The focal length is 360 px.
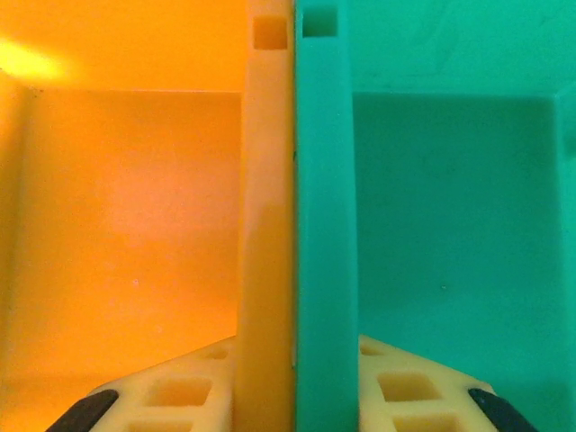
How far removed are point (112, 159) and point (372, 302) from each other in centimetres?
11.9

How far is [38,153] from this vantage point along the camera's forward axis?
146mm

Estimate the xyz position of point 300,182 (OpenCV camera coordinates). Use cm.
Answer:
(0.2, -0.7, 6.2)

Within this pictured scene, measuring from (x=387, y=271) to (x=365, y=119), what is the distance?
0.194 ft

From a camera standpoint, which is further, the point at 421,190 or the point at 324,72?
the point at 421,190

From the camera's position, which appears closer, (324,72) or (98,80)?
(324,72)

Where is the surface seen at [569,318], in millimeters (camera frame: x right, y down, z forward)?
(104, 36, 129)

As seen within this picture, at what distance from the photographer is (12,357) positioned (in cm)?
13.9

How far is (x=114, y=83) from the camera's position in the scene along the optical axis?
5.41 inches

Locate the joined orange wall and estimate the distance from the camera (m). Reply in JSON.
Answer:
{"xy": [267, 225], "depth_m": 0.062}

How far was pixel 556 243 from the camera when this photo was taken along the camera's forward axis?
0.426ft

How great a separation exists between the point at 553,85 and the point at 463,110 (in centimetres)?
3.1

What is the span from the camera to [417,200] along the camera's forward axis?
13.5 centimetres

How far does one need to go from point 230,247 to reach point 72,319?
7.0 centimetres

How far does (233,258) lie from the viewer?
13.8cm

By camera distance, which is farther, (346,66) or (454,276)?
(454,276)

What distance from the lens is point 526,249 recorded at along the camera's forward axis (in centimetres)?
13.1

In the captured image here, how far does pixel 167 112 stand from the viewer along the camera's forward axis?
0.146 m
